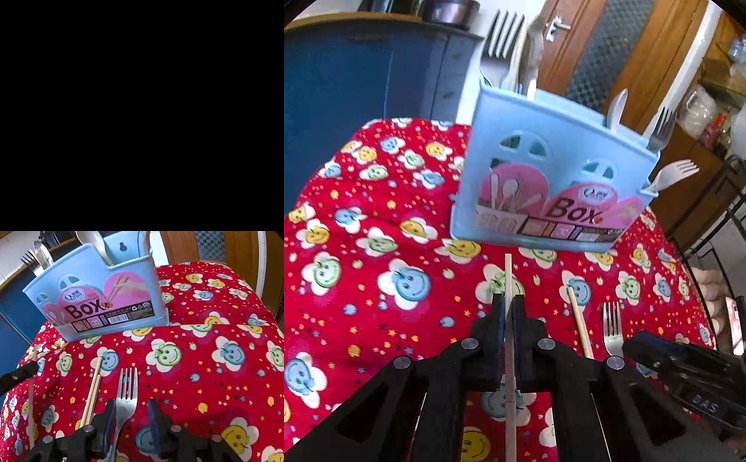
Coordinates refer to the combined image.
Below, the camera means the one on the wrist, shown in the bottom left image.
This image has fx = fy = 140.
How much distance separates the camera from the spot at pixel (127, 411) (cm)? Round it. Just the number. 12
What depth would a depth sensor at the camera report for the spot at pixel (163, 440) (cm)? Round it. Just the number. 7
Depth comparison between the spot at pixel (234, 390) and the spot at pixel (170, 356): which is farther? spot at pixel (170, 356)
